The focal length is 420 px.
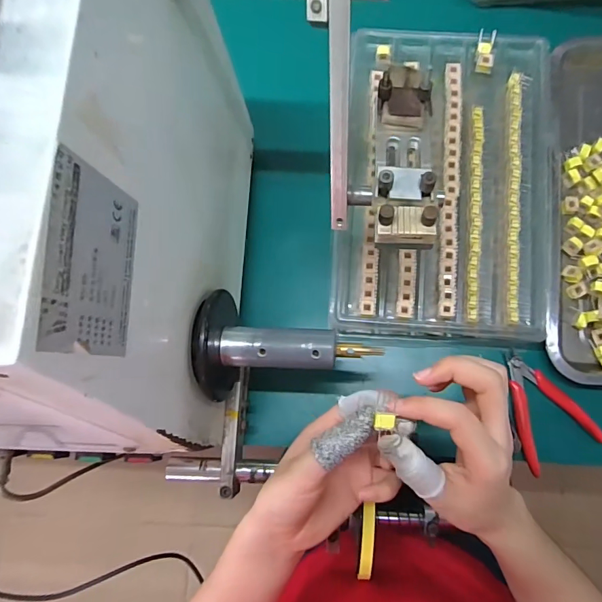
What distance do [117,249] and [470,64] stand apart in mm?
419

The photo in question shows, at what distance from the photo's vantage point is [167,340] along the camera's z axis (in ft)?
0.909

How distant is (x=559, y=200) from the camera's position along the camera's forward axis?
16.55 inches

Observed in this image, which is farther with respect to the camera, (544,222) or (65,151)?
(544,222)

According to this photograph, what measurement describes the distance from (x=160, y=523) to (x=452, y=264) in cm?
100.2

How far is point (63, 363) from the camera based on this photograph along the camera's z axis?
182mm

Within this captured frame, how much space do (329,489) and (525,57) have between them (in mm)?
471

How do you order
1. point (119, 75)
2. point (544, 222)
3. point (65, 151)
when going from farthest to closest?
point (544, 222)
point (119, 75)
point (65, 151)

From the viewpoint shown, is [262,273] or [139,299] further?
[262,273]

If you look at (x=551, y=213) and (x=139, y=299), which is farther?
(x=551, y=213)

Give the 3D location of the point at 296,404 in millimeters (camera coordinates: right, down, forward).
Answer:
(-2, 118, 468)

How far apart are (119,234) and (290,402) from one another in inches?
11.62

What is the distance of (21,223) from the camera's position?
0.173 meters

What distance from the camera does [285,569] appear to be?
29.3 centimetres

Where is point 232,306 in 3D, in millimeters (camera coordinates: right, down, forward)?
(-54, 6, 363)

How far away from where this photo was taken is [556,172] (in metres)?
0.420

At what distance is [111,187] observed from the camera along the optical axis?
21.6 cm

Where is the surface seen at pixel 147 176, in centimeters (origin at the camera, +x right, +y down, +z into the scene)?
(-8.1, -6.6, 25.3)

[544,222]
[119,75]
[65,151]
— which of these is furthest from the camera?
[544,222]

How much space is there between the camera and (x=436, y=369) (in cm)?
24.1

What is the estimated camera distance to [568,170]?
430mm

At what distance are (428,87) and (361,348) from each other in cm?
19.3

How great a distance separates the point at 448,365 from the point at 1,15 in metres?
0.256
